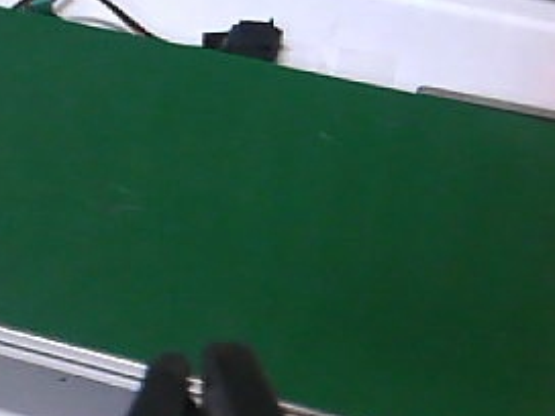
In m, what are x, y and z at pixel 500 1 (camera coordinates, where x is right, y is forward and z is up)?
(0.121, 0.557, 0.113)

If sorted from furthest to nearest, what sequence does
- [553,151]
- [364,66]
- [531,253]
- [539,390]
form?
[364,66]
[553,151]
[531,253]
[539,390]

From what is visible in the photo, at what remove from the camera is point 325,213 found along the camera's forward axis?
1.236ft

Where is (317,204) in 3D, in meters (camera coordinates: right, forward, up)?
(0.015, 0.379, 0.001)

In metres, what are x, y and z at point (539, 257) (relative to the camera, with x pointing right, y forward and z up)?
(0.093, 0.370, -0.017)

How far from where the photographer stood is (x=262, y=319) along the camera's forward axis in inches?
13.75

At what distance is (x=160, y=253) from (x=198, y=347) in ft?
0.132

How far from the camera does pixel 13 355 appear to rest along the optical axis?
0.343 meters

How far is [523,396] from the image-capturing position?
338mm

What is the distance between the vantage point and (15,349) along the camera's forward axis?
1.120 ft

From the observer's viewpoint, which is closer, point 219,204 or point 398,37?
point 219,204

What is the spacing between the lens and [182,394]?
0.100 meters

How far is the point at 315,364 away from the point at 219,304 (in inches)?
1.53

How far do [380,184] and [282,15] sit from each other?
18.5cm

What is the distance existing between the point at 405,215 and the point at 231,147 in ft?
0.234

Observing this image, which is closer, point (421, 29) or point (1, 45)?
point (1, 45)

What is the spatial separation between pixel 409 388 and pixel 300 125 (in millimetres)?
116

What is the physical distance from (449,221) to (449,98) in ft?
0.198

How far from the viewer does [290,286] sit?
358mm

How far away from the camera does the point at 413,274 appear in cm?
36.3

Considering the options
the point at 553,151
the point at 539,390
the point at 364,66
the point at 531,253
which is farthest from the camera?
the point at 364,66

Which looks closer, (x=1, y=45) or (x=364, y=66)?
(x=1, y=45)

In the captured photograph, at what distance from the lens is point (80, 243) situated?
0.362 meters
